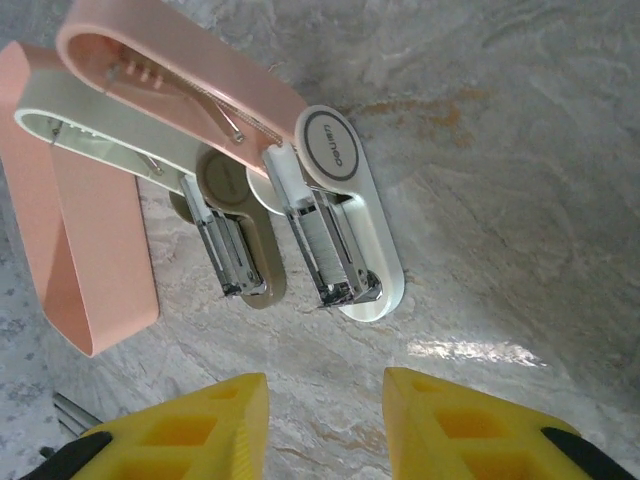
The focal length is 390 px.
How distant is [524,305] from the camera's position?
0.098m

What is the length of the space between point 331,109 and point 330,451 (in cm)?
13.9

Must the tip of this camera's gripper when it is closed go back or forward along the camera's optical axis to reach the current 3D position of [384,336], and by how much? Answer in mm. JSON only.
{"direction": "forward", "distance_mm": 38}

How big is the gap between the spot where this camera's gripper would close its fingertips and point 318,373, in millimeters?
70

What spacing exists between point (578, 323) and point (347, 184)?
0.067 meters

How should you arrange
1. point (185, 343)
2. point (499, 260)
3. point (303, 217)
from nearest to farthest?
point (499, 260), point (303, 217), point (185, 343)

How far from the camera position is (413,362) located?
0.413 feet

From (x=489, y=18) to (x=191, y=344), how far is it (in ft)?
0.729

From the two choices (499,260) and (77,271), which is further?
(77,271)

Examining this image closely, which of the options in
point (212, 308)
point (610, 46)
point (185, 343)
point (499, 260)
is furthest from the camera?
point (185, 343)

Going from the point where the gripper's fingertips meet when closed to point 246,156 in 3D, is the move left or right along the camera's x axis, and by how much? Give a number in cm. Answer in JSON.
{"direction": "left", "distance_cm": 2.4}

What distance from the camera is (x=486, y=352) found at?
108 millimetres

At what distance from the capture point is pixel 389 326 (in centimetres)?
12.9

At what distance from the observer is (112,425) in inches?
2.63

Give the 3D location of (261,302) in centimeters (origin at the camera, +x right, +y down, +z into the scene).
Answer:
(-2.5, 2.6, 16.2)

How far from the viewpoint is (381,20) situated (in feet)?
0.352

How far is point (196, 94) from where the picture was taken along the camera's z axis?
0.105 meters

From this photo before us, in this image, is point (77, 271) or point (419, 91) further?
point (77, 271)

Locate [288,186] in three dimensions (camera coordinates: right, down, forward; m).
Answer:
(-0.010, -0.016, 0.119)

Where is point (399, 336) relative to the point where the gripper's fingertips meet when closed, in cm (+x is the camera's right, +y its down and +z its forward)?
(2.4, -0.4, 3.4)

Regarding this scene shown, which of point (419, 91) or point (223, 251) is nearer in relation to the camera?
point (419, 91)

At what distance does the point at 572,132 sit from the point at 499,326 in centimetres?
5.1

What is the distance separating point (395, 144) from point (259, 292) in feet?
0.275

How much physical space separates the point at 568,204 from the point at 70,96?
140mm

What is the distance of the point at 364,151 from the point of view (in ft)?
0.396

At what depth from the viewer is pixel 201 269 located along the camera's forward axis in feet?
0.685

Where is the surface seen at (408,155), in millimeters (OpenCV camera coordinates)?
(25, -24, 111)
